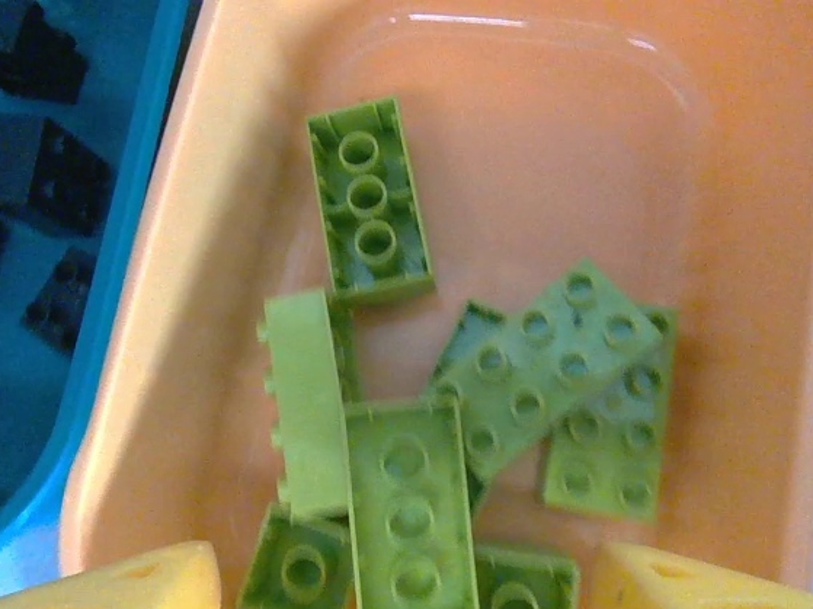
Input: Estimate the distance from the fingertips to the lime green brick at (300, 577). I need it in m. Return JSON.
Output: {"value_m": 0.085}
